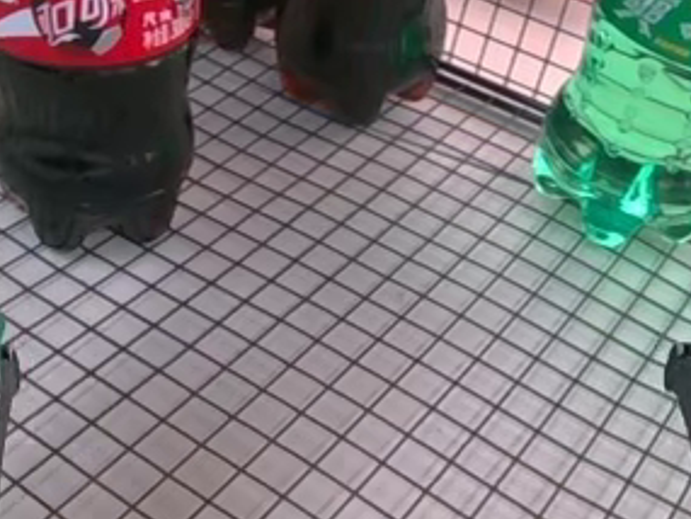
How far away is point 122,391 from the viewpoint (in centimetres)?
25.0

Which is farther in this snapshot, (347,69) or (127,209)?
(347,69)

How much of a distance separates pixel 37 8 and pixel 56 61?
14mm

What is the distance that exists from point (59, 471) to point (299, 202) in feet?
0.445

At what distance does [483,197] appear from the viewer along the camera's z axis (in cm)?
34.7

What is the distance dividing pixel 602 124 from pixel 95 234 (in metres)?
0.158

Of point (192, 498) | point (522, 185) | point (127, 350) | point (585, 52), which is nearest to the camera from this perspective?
point (192, 498)

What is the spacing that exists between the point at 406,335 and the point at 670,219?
0.096 meters

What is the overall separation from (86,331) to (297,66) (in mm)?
136

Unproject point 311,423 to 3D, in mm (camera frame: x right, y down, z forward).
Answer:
(-9, 43, 252)

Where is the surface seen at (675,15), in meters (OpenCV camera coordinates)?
(0.089, -0.066, 0.274)

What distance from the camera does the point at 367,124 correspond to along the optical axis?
0.364m

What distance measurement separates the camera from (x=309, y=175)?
1.117 ft

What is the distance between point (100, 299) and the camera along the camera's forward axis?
27.6cm

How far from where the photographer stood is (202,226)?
309 mm

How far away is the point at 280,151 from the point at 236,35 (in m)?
0.067

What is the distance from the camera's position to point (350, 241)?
0.316m

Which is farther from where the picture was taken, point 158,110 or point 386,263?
point 386,263

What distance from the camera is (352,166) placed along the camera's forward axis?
13.78 inches

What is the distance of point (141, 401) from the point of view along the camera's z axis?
0.248 m

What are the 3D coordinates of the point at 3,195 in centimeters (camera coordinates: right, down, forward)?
(-11.2, -2.1, 30.8)

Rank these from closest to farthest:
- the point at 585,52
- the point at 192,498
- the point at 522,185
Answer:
the point at 192,498, the point at 585,52, the point at 522,185
